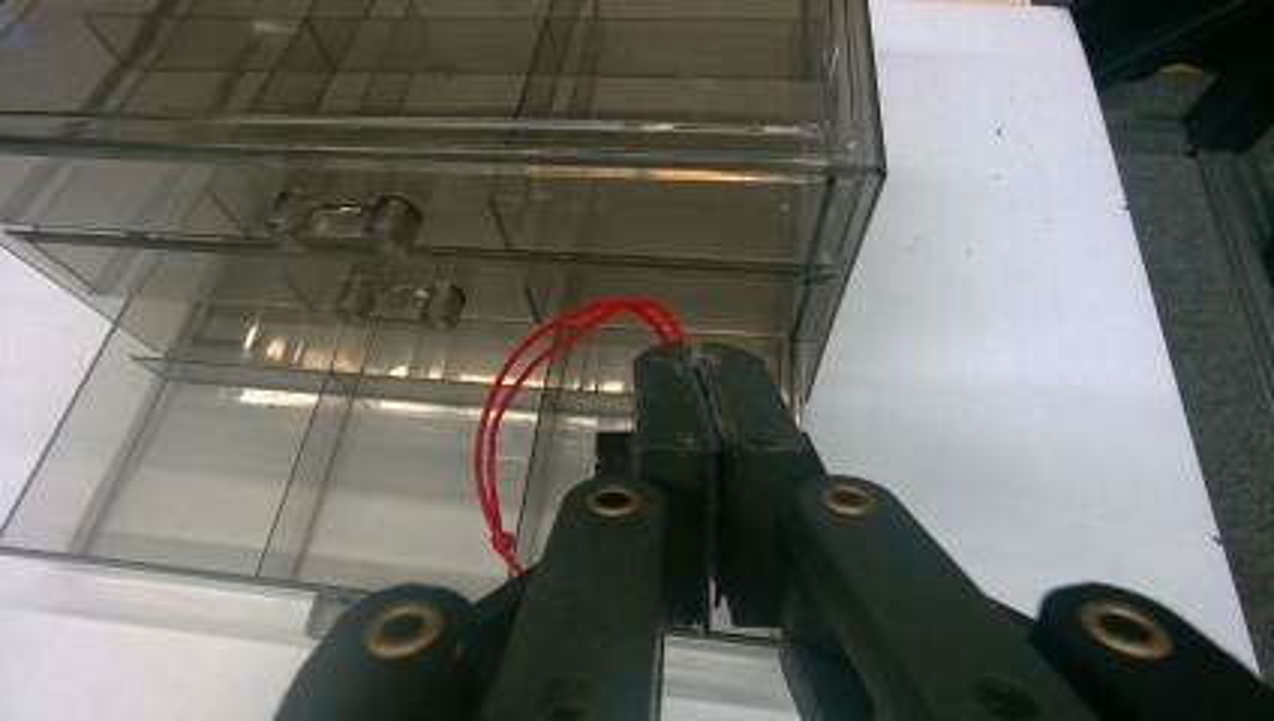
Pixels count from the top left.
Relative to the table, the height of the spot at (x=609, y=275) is 2.6 inches.
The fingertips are 3.7 inches off the table.
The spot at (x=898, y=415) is 0.0 inches above the table.
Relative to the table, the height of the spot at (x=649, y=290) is 2.3 inches.
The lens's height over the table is 7.7 inches.
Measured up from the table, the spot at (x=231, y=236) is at 2.9 inches.
